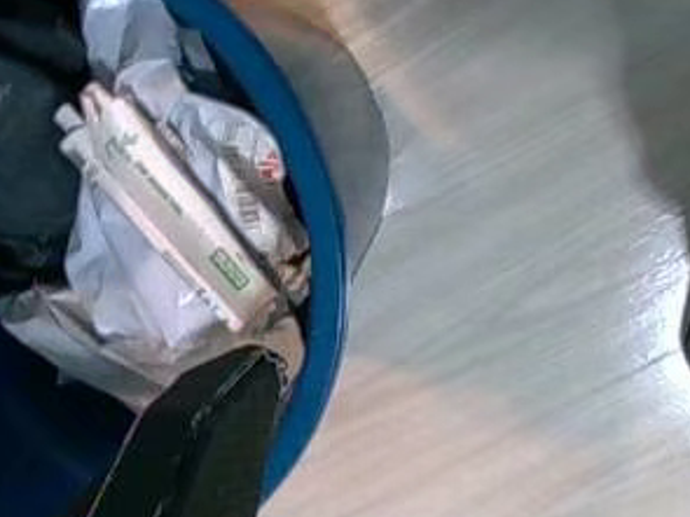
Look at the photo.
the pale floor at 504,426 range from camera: 64.8 centimeters
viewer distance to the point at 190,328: 52.1 centimeters
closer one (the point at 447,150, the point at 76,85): the point at 76,85
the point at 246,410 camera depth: 10.3 centimeters
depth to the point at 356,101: 58.8 centimeters
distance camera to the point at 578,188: 60.8 centimeters
